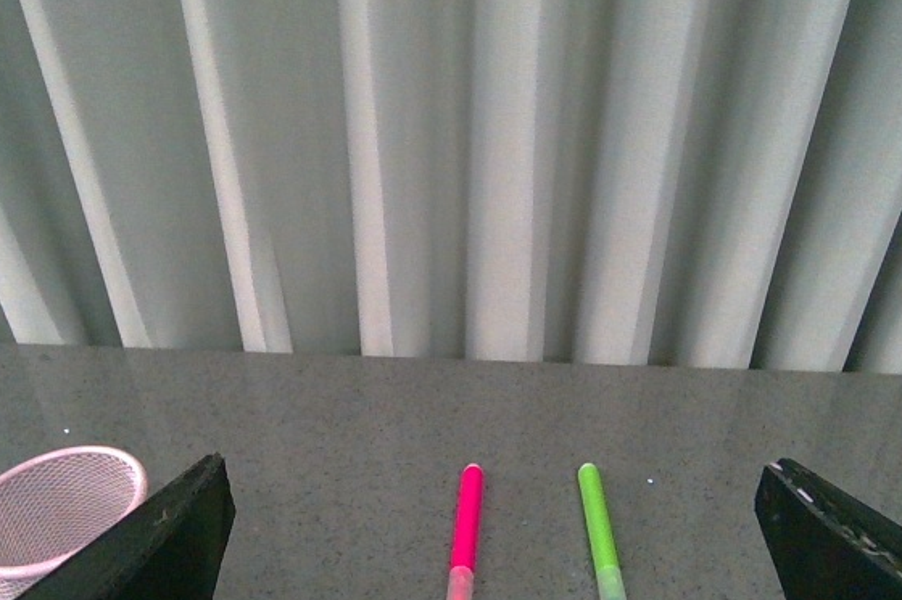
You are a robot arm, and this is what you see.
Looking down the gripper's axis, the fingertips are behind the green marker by 24.3cm.
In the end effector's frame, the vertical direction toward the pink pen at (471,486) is down.
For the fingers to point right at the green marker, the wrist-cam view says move down.
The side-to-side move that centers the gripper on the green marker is 10.6cm to the right.
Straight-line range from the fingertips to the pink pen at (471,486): 38.0cm.
